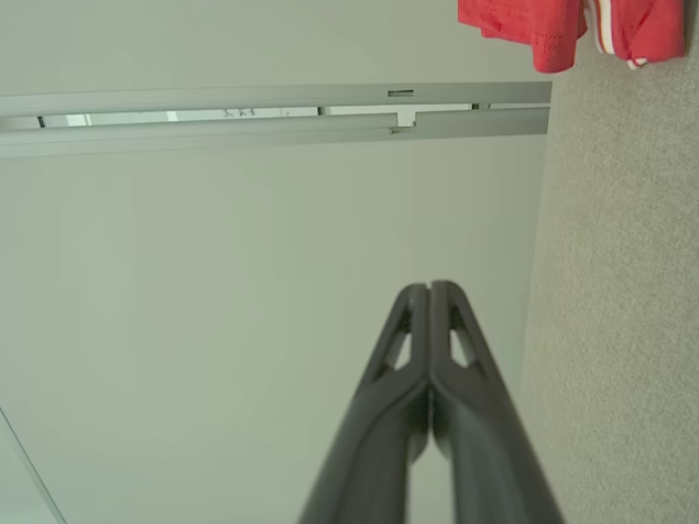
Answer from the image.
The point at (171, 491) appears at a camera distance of one thousand one hundred one millimetres.
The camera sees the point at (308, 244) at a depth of eight hundred forty-two millimetres.
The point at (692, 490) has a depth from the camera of two hundred thirty-one millimetres.
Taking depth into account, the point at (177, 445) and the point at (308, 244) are four hundred eighty-one millimetres apart.
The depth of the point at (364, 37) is seven hundred ten millimetres.
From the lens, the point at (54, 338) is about nine hundred twelve millimetres away.
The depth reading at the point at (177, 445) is one thousand thirty-eight millimetres.
